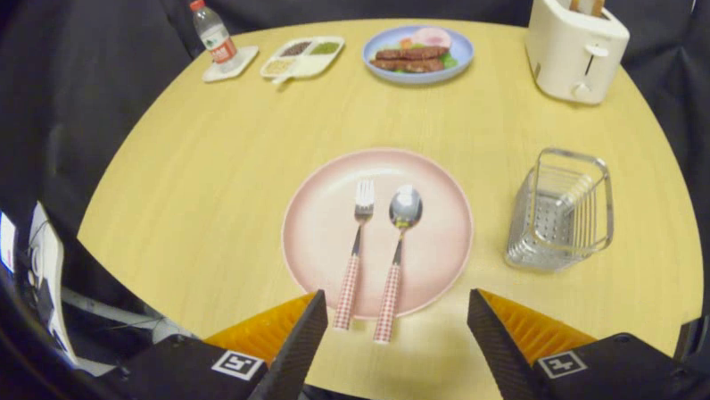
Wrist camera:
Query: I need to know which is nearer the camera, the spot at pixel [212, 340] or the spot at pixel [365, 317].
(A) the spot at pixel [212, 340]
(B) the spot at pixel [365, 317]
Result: (A) the spot at pixel [212, 340]
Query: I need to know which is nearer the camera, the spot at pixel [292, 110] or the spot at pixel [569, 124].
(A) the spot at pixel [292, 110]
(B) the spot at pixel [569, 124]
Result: (B) the spot at pixel [569, 124]
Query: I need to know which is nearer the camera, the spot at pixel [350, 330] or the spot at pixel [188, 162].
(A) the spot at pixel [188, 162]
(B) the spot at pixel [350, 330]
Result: (B) the spot at pixel [350, 330]
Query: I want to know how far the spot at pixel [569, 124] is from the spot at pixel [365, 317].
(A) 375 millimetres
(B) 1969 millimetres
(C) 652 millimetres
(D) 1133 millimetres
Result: (A) 375 millimetres
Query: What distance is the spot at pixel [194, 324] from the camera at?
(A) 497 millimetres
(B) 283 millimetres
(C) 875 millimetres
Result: (B) 283 millimetres
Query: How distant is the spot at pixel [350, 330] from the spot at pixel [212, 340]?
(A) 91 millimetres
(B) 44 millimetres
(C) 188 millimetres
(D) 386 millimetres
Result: (C) 188 millimetres
